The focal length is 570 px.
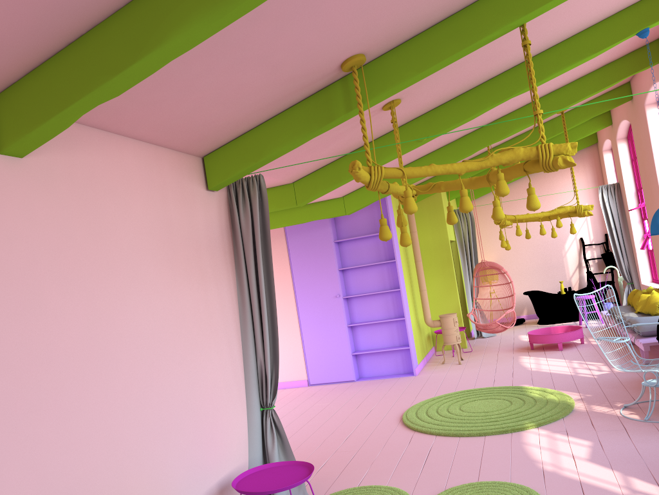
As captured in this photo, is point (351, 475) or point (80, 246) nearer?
point (80, 246)

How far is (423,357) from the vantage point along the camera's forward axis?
32.8 ft

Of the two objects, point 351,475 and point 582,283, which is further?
point 582,283

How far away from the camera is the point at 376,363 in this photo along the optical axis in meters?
9.53

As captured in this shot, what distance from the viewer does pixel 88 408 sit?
313cm

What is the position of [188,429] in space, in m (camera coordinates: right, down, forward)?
(-0.98, 1.22, 3.98)

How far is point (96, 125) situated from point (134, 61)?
1100 mm

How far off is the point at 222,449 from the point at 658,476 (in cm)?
320

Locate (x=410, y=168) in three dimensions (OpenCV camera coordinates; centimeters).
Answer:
(58, -61, 410)

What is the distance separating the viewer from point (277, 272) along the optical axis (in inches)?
386

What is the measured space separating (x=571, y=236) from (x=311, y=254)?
7.11m

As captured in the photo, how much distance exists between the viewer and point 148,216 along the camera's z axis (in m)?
3.93

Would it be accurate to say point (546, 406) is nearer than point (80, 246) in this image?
No

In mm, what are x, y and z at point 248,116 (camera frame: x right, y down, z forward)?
(-616, -1044, 4350)

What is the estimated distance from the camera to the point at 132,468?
3.38m

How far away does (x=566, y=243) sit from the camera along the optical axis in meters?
13.4

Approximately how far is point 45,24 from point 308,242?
7202 millimetres

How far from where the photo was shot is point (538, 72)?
229 inches

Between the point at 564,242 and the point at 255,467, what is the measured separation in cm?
1113

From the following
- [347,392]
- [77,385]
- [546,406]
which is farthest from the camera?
[347,392]

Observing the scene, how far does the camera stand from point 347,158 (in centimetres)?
645

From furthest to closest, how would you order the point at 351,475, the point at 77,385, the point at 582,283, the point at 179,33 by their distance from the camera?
the point at 582,283, the point at 351,475, the point at 77,385, the point at 179,33

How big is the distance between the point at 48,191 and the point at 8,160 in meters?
0.27
